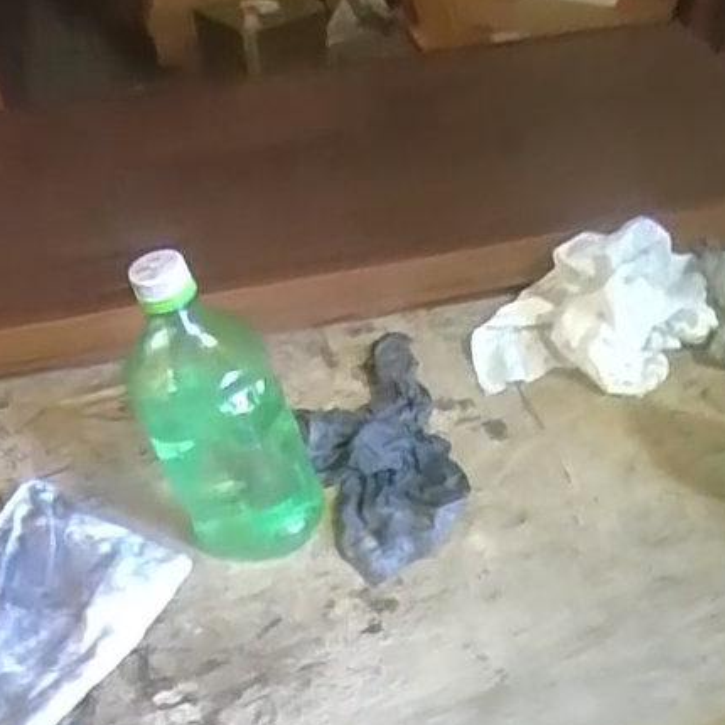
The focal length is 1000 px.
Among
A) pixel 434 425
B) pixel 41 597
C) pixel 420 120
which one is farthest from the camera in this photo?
pixel 420 120

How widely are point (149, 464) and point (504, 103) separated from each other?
50.0 centimetres

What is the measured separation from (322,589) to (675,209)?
1.452 feet

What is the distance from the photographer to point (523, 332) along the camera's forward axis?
0.764 m

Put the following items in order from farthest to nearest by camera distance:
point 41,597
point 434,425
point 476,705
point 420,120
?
point 420,120, point 434,425, point 41,597, point 476,705

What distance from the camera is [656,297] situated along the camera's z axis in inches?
28.03

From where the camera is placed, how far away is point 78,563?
607 millimetres

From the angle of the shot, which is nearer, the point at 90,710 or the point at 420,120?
the point at 90,710

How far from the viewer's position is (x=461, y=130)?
3.093ft

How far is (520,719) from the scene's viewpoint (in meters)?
0.523

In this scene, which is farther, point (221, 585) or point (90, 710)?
point (221, 585)

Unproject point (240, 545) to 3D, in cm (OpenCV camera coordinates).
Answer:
(-7.6, 11.3, 61.2)

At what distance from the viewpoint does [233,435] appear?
556 millimetres

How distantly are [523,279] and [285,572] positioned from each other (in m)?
0.322

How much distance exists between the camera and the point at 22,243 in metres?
0.805

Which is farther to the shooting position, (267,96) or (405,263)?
(267,96)

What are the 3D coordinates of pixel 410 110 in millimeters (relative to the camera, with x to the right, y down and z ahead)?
(45, -234, 963)

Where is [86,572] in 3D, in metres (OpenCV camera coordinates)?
(-0.167, 0.127, 0.599)

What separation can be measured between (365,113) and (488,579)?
51.4cm

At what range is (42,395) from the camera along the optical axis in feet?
2.461

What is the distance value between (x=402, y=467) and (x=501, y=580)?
0.344 ft

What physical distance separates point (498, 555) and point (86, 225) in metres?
0.448

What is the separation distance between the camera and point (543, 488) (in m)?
0.654
